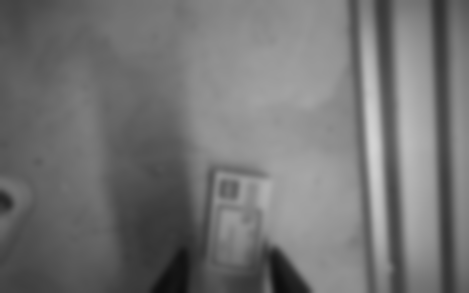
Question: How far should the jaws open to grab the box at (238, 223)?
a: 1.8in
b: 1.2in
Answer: b: 1.2in

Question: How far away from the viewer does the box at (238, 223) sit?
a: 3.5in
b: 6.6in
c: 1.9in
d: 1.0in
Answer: a: 3.5in

